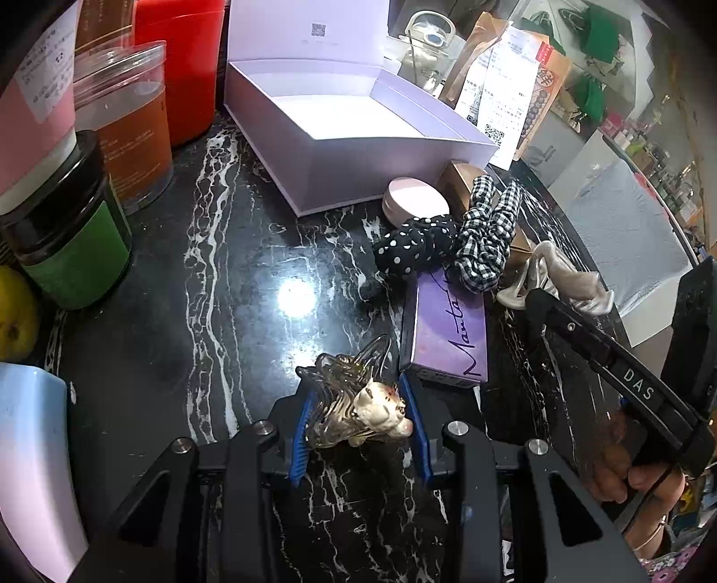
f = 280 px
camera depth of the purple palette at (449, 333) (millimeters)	144
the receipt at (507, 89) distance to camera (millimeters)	280
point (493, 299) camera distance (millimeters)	194
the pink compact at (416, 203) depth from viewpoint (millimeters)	188
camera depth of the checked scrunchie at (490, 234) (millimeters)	149
